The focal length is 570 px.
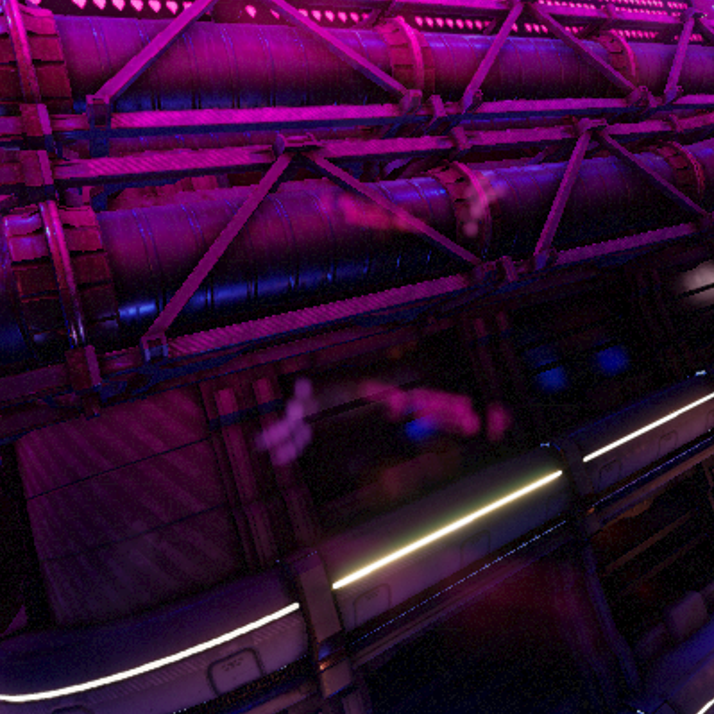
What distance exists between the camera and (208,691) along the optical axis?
791 centimetres

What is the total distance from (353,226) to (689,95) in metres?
8.66

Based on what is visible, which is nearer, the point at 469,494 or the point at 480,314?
the point at 469,494

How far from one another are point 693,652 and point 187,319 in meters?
11.4

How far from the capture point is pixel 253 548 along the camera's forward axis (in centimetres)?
878

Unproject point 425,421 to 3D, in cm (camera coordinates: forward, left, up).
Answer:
(1082, -131, -114)

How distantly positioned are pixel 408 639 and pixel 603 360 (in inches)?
287

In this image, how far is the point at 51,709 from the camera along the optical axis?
8.15m

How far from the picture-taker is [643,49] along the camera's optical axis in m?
10.6

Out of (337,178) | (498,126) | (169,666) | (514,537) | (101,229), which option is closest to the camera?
(101,229)

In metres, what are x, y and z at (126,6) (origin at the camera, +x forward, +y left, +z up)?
(7.95, 3.28, 5.04)

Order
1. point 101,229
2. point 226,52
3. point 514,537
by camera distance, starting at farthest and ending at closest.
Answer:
point 514,537 → point 226,52 → point 101,229

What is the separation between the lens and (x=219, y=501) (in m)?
8.99

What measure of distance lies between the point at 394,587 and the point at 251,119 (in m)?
6.73

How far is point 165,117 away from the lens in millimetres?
6367

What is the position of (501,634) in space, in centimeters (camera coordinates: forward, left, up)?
(1057, -262, -484)

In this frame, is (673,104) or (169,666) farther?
(673,104)

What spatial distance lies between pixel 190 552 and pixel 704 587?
10739mm

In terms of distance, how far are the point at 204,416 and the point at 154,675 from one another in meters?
3.31

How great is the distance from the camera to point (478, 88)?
8.08 m

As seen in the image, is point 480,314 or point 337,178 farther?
point 480,314

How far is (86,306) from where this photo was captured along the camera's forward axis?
5.57m

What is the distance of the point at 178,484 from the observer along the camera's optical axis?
29.4 ft
